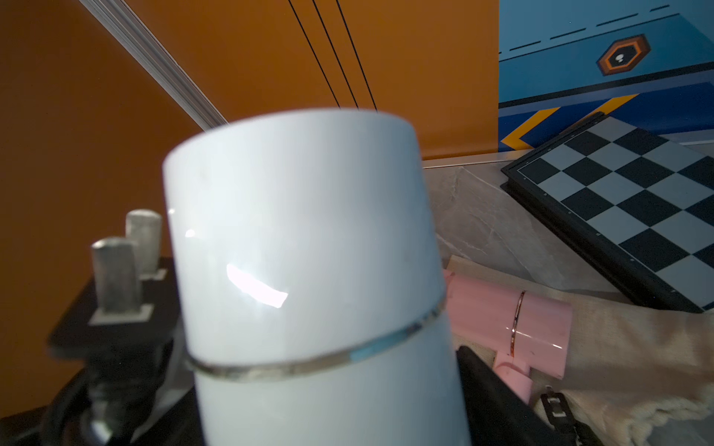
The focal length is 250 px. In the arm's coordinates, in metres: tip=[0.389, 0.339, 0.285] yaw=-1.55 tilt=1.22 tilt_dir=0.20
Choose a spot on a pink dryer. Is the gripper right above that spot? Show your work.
Pink dryer: at (502, 319)
Where the gripper would land: (350, 360)
Gap right in the picture: about 0.073 m
Gap up in the picture: about 0.069 m
Picture right, in the arm's axes = (cos(yaw), sin(yaw)) = (cos(-1.55), sin(-1.55)) = (0.021, -1.000)
Picture up, in the arm's axes = (-sin(yaw), cos(yaw)) = (1.000, 0.021)
Move = gap right * picture right + gap up * picture up = 0.073 * (0.021, -1.000) + 0.069 * (1.000, 0.021) = (0.071, -0.072) m
Goal = tip + move = (0.389, 0.339) + (0.071, -0.072) = (0.460, 0.267) m
Distance to move = sqrt(0.071^2 + (-0.072)^2) = 0.101 m
Lined up (within 0.02 m)? 0.101 >= 0.02, so no
